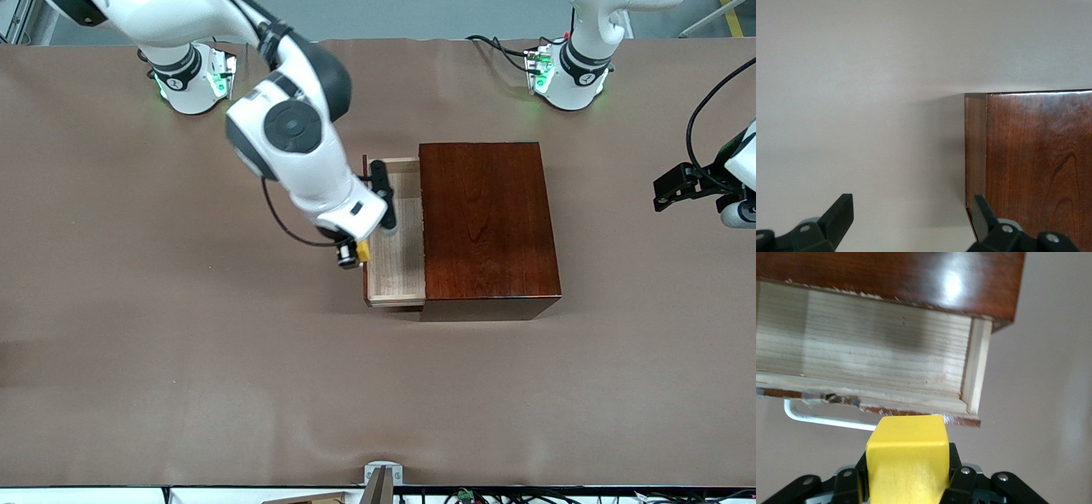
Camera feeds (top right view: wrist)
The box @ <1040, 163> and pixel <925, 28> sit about 42.2 centimeters from each other.
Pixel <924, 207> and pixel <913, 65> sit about 41.6 centimeters from each other.
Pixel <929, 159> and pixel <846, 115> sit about 26.7 centimeters from each other.
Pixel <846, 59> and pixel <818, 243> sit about 54.1 centimeters from each other.
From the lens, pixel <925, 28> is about 53.3 centimeters away.
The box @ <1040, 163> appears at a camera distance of 37.1 centimeters.
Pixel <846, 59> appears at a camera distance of 54.6 centimeters.
